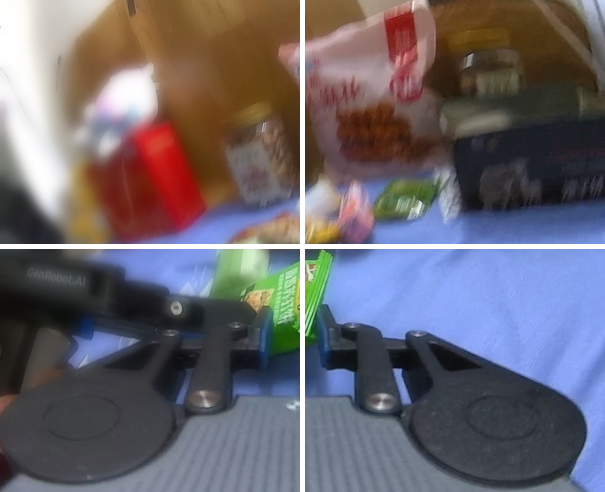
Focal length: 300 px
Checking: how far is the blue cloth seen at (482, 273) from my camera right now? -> 174 millimeters.
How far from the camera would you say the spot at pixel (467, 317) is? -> 153 millimeters.
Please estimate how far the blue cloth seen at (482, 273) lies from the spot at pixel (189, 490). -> 198 millimeters.
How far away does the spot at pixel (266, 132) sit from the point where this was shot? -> 419 millimeters.
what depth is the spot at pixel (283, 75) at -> 433 millimeters.
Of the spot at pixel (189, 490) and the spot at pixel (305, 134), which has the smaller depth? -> The spot at pixel (189, 490).
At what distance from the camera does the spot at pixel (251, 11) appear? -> 375 millimeters.
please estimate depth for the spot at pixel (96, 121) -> 401 millimeters.
